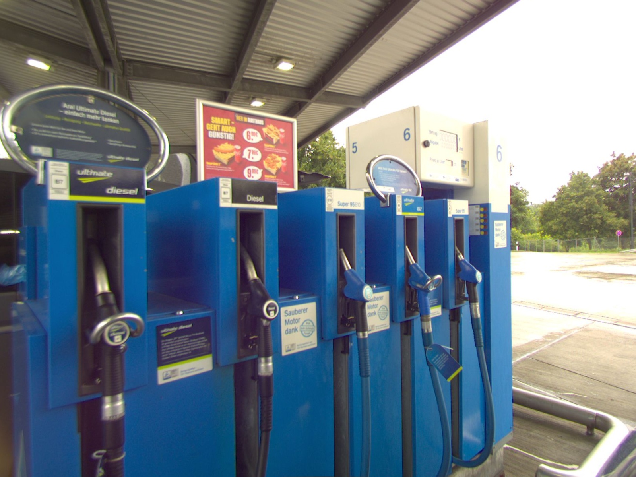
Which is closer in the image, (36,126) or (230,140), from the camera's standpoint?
(230,140)

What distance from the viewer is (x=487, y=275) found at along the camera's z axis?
48.7 feet

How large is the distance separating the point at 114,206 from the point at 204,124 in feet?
1.44

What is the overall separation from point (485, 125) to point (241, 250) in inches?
57.5

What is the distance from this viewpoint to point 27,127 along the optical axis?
1326 centimetres

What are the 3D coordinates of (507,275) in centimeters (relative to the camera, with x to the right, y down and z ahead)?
(728, 135, 1501)

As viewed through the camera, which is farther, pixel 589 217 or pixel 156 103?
pixel 589 217

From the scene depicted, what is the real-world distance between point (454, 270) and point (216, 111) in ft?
31.7

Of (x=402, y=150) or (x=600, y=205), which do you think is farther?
(x=600, y=205)

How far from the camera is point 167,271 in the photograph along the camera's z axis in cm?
232

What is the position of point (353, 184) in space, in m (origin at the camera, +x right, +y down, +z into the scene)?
(0.17, -0.25, 1.89)

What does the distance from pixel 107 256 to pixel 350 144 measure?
1380mm

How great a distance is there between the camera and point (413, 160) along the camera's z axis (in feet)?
6.11

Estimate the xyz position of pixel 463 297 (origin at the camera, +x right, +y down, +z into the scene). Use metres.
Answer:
(3.56, 1.38, 9.57)

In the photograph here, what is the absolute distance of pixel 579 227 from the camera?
49429 millimetres

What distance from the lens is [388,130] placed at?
1996 millimetres

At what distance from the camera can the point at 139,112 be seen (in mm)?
1019

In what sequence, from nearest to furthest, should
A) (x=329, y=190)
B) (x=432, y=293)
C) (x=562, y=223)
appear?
(x=329, y=190) < (x=432, y=293) < (x=562, y=223)

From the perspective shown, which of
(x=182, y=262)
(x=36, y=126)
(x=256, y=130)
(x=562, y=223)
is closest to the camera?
(x=256, y=130)

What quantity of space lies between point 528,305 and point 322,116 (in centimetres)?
863

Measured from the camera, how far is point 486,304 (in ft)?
28.4

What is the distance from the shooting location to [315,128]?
1.54 m

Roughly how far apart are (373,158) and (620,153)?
6398 centimetres
